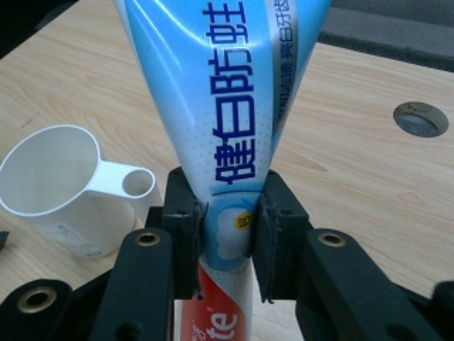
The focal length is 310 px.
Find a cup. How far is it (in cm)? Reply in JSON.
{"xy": [78, 195], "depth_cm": 19.2}
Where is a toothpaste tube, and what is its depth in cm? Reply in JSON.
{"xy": [222, 50], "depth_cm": 7.1}
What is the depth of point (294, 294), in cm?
8.1
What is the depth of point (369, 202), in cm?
27.1
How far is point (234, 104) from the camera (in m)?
0.074
